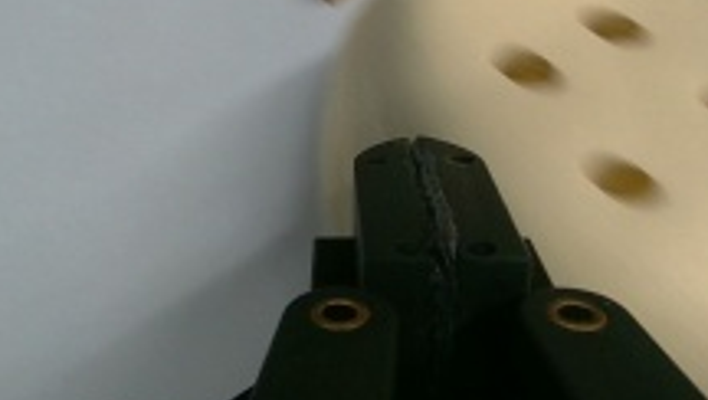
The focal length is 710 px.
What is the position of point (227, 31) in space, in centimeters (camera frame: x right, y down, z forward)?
(-3.5, -4.7, 19.4)

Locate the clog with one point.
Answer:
(706, 116)

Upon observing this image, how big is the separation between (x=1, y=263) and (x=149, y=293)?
0.036 m

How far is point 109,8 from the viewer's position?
0.648 feet

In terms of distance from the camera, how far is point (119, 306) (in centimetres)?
16.0

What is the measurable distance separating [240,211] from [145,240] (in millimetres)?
23

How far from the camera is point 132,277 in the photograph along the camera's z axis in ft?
0.536

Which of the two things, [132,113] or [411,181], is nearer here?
[411,181]

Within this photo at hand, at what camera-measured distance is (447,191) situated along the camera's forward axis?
0.090 meters

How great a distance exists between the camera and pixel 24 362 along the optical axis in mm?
155

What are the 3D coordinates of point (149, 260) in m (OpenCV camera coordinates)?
(-0.047, 0.014, 0.165)

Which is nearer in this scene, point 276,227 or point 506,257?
point 506,257

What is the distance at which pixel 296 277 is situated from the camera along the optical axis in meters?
0.163

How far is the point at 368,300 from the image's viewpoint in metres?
0.074

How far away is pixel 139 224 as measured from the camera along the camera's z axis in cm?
16.9

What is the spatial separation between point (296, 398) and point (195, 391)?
9.9 cm

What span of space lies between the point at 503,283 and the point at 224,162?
111 mm

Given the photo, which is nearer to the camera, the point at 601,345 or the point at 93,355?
the point at 601,345
